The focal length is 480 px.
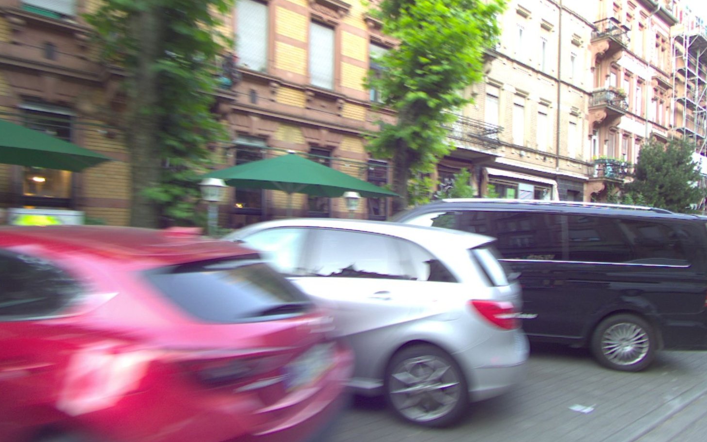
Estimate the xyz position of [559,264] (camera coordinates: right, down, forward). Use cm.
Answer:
(241, 49, 566)

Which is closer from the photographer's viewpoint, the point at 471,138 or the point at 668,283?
the point at 668,283

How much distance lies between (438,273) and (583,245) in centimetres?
271

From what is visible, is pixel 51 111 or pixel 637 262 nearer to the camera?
pixel 637 262

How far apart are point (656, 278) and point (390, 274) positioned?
3.61m

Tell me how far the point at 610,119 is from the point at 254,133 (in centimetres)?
2232

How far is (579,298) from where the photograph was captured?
5612 mm

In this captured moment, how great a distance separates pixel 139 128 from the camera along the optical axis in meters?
8.26

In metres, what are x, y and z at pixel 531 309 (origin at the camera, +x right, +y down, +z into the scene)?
(2.11, 1.02, 5.70)

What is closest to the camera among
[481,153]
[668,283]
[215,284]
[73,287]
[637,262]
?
[73,287]

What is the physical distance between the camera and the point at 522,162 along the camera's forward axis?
21.2m

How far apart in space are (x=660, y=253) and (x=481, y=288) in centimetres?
310

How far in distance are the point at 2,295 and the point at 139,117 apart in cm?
652

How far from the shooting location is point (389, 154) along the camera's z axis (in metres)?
13.6

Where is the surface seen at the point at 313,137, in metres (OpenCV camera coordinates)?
(-1.19, -2.37, 14.39)

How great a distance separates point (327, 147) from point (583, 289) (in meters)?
10.3

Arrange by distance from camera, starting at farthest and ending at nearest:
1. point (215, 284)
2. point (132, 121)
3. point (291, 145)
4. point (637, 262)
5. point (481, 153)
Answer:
point (481, 153)
point (291, 145)
point (132, 121)
point (637, 262)
point (215, 284)

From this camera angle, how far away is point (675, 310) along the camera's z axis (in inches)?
215

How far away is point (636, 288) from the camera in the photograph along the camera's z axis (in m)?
5.54

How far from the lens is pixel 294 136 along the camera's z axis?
1399 cm

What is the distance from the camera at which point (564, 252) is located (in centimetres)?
568

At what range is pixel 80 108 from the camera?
747 cm

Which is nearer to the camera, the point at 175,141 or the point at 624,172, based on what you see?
the point at 175,141
